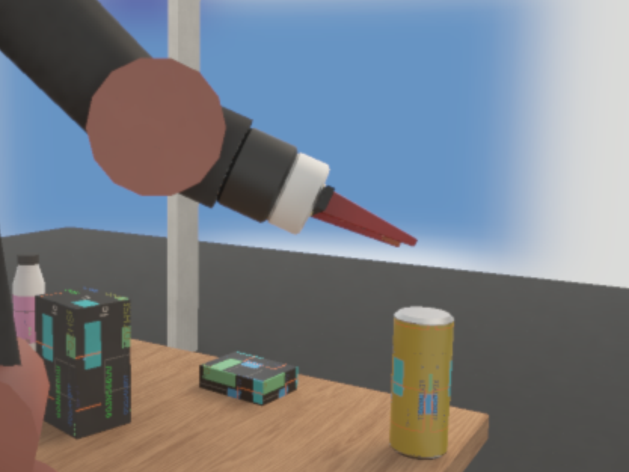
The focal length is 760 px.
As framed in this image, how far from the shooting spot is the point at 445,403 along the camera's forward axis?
0.74 m

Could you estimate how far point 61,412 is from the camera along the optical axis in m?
0.73

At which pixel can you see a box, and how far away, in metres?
(248, 377), 0.850 metres

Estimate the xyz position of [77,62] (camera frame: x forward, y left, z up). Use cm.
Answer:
(51.2, 16.5, 12.2)

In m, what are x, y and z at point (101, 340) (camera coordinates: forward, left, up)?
(0.730, 0.209, -0.103)

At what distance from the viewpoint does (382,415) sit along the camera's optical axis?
0.84m

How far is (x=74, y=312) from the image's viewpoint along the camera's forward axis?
0.70 meters

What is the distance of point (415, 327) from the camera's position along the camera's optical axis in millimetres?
718

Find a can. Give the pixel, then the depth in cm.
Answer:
(421,382), 72.3 cm

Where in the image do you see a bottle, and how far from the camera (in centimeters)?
(26, 293), 96.2 centimeters

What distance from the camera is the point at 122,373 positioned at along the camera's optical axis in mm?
755

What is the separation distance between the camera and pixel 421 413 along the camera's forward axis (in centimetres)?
72.7

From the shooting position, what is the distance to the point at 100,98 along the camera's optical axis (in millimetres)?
518

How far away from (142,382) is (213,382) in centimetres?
9.1

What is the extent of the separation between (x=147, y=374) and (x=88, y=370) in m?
0.21
